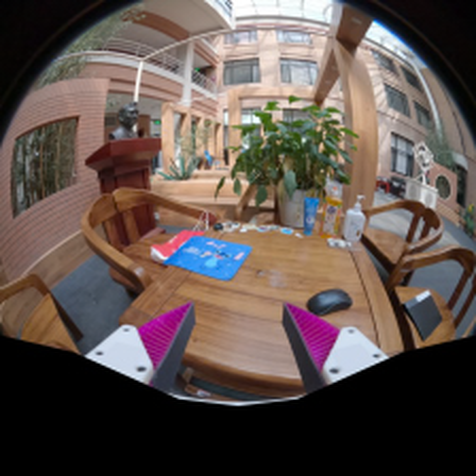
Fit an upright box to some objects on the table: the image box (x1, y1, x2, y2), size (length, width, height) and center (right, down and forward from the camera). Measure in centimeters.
black computer mouse: [306, 289, 353, 317], [11.8, 5.0, 3.8], [22.2, 15.4, 38.9] cm

